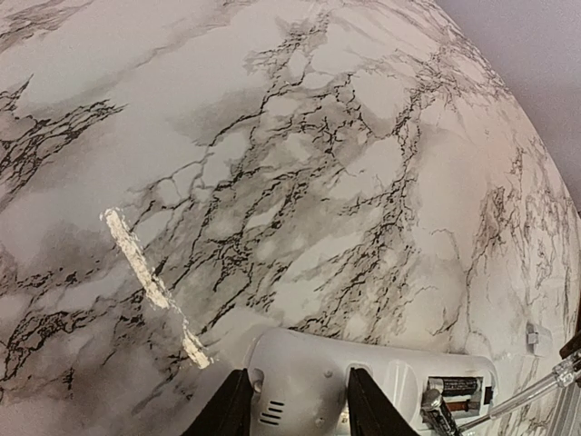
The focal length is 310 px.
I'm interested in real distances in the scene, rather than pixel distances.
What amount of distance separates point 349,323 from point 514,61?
0.562 metres

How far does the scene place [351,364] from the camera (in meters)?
0.102

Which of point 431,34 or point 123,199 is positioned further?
point 431,34

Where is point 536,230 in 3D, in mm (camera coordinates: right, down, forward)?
(258, 6, 259)

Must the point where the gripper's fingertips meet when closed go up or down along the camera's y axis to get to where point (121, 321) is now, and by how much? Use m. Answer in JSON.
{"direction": "up", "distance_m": 0.019}

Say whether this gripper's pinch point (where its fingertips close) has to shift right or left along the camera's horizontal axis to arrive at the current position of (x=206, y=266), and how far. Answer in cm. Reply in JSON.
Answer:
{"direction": "left", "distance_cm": 3.5}

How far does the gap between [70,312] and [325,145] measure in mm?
141

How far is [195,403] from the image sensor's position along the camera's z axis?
0.093 meters

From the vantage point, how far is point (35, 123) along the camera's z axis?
0.097 metres

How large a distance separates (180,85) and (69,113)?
56 mm

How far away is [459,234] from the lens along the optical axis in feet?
0.611

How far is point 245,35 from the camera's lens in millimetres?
166

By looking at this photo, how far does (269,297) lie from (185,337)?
1.43 inches

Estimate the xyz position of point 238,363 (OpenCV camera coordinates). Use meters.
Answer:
(-0.021, 0.052, 0.105)

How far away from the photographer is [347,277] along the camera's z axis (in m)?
0.137

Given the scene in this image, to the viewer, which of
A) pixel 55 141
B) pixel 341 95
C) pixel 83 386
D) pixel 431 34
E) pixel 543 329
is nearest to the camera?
pixel 83 386

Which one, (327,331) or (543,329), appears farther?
(543,329)

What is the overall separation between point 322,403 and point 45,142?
149mm

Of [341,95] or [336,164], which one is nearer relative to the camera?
[336,164]

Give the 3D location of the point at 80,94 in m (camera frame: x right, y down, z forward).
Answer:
(-0.101, -0.061, 0.110)

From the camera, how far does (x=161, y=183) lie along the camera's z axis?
11.5 cm

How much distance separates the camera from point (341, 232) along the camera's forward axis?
5.69 inches

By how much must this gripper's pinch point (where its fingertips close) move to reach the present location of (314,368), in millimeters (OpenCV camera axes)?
(5, -4, 3)

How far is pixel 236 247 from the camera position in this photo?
0.120 metres

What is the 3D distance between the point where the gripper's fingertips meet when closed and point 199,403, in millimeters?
37

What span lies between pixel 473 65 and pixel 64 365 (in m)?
0.509

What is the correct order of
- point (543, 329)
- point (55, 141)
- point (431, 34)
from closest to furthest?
point (55, 141) → point (543, 329) → point (431, 34)
